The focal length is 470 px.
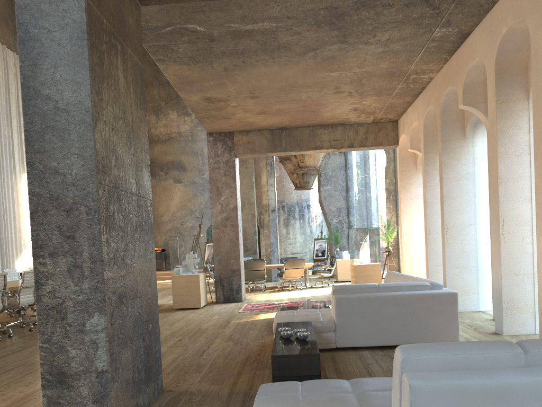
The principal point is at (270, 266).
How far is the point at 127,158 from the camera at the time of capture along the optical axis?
341 cm

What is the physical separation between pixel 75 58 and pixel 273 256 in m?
13.9

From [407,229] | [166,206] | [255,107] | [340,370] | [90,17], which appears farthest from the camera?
[166,206]

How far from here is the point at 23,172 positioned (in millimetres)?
16922

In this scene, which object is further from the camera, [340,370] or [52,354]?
[340,370]

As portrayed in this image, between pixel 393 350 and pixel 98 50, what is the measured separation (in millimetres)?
3982

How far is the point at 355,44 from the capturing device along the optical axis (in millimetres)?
6224

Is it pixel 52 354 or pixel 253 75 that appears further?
pixel 253 75

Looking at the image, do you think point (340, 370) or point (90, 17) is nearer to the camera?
point (90, 17)

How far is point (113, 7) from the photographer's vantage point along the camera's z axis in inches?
129

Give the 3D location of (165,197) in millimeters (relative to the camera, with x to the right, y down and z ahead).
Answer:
(-5478, -3552, 24132)

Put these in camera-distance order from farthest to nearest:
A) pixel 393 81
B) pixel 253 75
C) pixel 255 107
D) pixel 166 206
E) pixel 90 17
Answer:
pixel 166 206 → pixel 255 107 → pixel 393 81 → pixel 253 75 → pixel 90 17

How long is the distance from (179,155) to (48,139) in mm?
21946

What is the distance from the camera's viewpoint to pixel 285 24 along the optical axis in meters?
5.58

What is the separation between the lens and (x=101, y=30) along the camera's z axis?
3.04 meters

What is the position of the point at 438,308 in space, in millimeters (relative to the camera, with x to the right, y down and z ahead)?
(1835, 462, 5094)

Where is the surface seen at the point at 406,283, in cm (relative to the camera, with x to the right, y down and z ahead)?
(153, 19, 524)

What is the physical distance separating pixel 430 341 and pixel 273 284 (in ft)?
34.6

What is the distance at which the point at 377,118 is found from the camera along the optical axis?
10.0 metres

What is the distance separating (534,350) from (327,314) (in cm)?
359

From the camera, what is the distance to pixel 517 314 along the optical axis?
18.2ft

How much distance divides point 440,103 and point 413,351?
21.4ft

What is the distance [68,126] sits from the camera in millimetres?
2846
